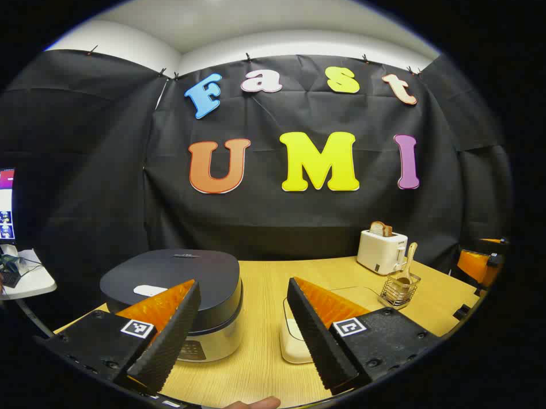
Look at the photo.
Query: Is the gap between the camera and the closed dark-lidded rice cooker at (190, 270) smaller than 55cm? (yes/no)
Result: yes
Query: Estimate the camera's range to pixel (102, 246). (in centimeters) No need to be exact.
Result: 55cm
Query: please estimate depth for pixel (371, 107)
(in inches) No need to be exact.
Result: 27in
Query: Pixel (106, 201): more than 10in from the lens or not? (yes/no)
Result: yes
